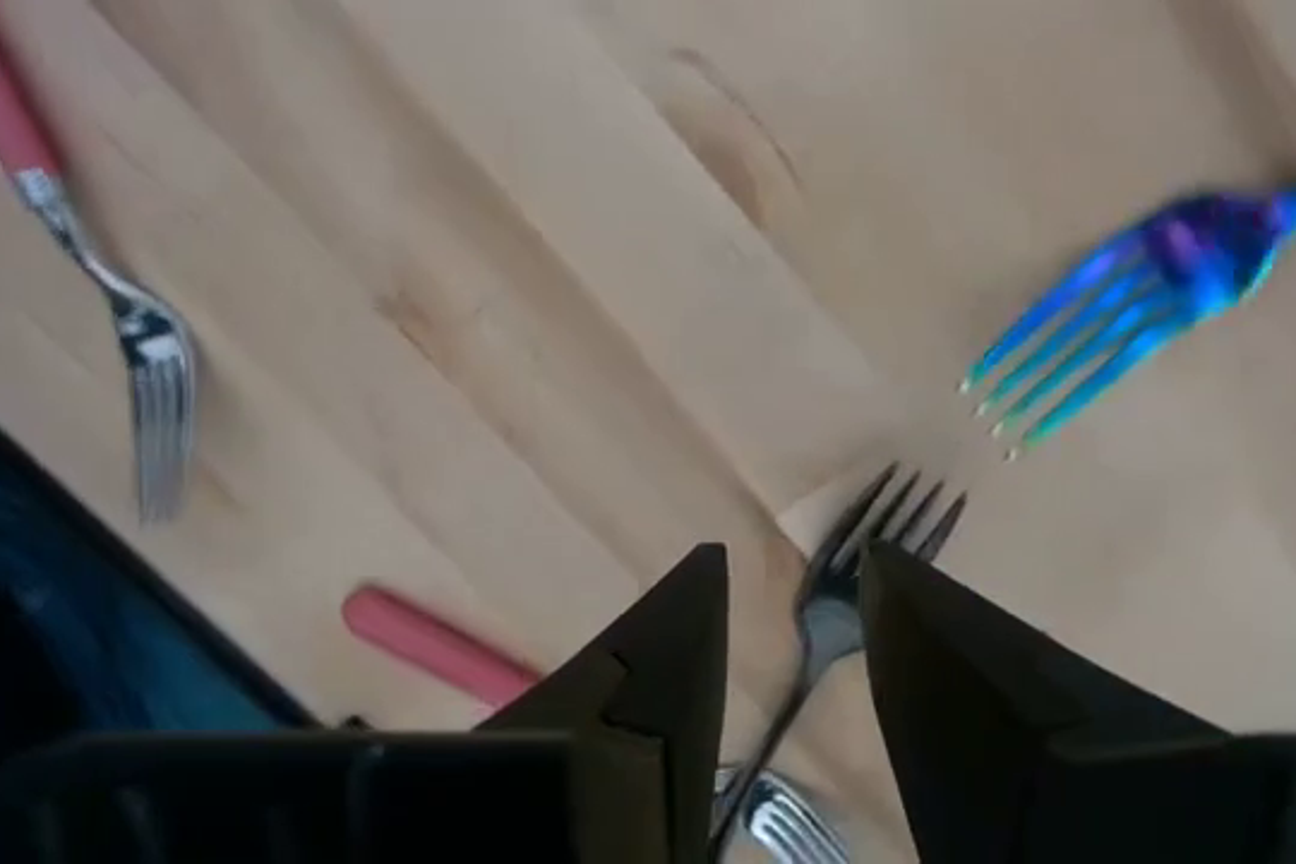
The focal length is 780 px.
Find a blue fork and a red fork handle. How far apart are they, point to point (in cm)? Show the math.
Blue fork: pixel (1167, 270), depth ≈ 15.4 cm
Red fork handle: pixel (435, 649), depth ≈ 24.5 cm
Offset across the image ≈ 20.6 cm
Depth offset = 24.5 - 15.4 = 9.1 cm
Distance = √(offset across the image² + depth offset²) = √(20.6² + 9.1²) = 22.5 cm
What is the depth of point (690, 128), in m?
0.167
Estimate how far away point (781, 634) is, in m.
0.214
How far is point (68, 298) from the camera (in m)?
0.230
